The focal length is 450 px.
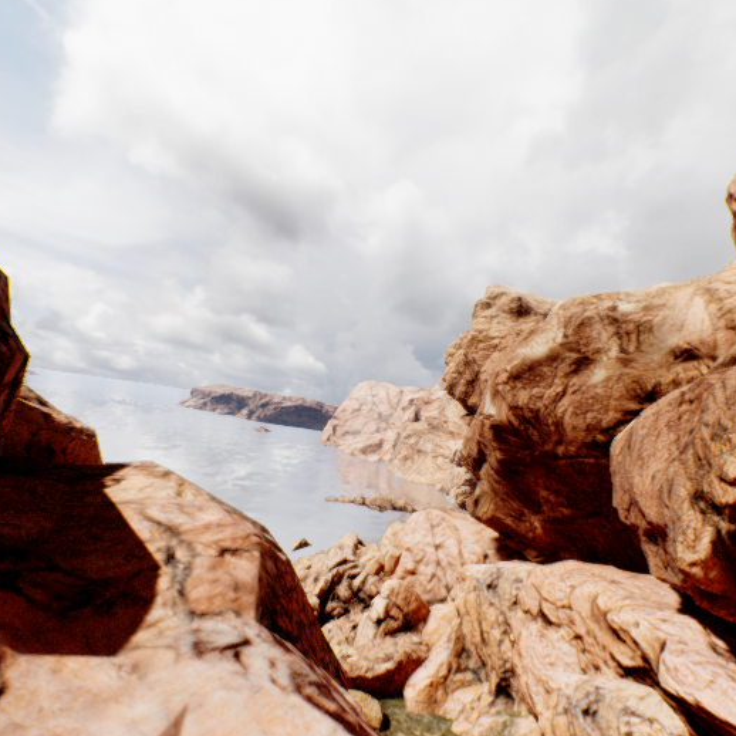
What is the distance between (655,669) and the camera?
16161 millimetres

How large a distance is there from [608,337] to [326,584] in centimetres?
2967

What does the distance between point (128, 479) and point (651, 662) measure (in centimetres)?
1996

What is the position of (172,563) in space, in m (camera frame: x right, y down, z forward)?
(-4.72, 4.74, 10.47)

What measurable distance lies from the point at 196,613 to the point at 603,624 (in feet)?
59.1

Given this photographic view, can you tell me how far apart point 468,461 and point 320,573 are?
685 inches

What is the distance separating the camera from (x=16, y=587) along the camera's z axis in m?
7.90

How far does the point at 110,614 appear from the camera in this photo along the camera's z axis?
28.1 feet

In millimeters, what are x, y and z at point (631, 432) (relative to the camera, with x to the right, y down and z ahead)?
(11132, 2825, 19577)

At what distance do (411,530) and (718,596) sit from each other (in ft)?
91.5

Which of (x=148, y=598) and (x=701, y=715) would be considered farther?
(x=701, y=715)

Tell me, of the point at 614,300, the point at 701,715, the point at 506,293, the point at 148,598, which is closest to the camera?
the point at 148,598

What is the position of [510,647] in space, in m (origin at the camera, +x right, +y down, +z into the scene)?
(8.48, 16.68, 26.27)

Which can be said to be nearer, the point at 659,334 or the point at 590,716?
the point at 590,716

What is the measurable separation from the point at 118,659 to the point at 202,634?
1.71 meters

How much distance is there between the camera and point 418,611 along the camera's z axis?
32821 millimetres

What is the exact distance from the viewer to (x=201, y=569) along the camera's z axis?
1062cm

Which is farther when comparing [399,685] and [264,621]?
[399,685]

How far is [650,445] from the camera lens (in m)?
17.2

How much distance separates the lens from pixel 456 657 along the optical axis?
29.3 metres

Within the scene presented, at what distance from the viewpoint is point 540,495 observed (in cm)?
2642

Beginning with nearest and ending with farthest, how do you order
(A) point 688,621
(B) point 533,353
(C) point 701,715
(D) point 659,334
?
(C) point 701,715 → (A) point 688,621 → (D) point 659,334 → (B) point 533,353

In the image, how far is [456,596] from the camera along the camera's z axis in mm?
31745
